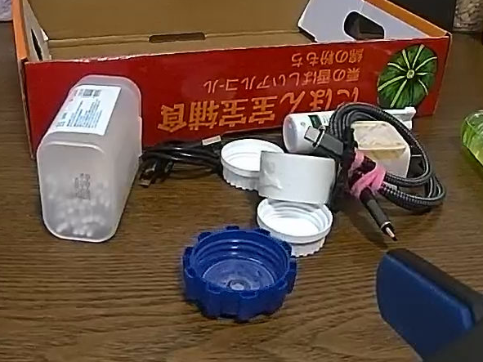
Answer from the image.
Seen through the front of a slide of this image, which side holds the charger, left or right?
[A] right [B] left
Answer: A
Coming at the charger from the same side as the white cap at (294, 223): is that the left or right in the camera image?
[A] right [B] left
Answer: B
